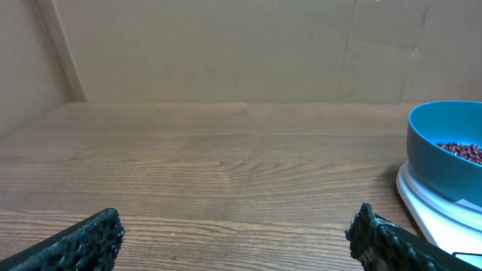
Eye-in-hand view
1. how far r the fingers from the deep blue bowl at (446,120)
Roughly 37.5 centimeters.
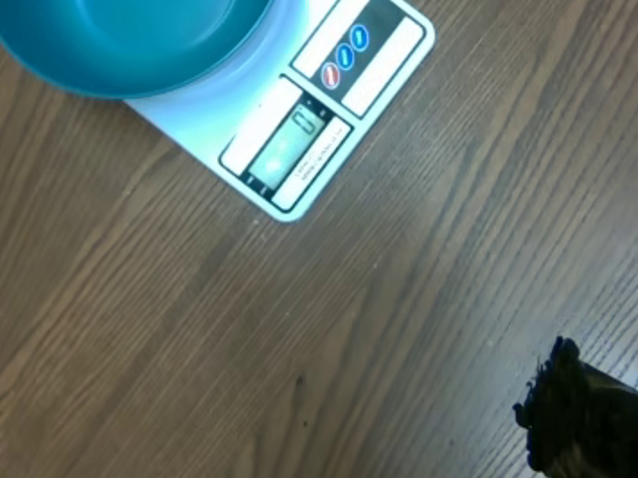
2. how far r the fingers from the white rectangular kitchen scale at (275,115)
Roughly 27.2 centimeters.
